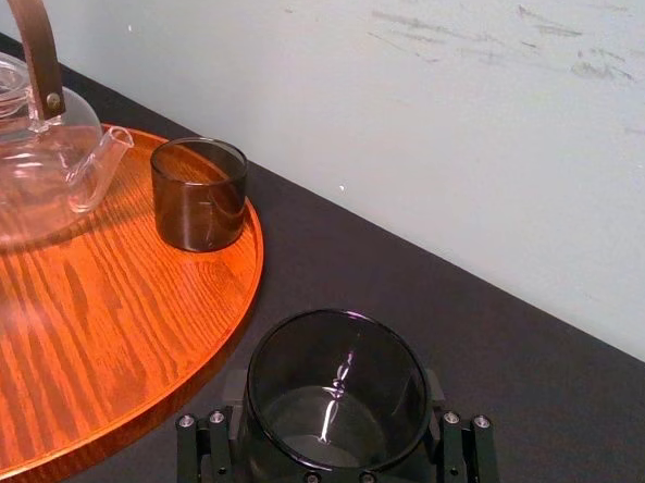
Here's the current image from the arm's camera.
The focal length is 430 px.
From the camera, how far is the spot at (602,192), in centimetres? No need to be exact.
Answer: about 29 cm
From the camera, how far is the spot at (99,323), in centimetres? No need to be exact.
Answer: about 25 cm
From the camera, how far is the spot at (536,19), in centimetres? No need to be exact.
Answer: about 27 cm
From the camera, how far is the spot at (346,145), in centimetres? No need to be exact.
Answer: about 39 cm
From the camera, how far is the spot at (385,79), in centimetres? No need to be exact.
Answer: about 34 cm
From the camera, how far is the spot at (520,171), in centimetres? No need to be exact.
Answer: about 32 cm
